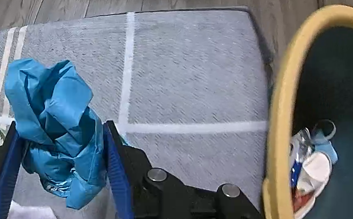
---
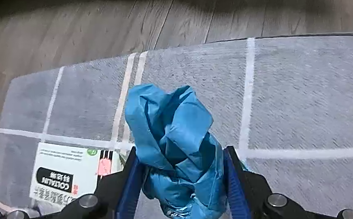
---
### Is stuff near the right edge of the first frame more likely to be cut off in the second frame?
yes

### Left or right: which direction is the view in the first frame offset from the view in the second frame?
right

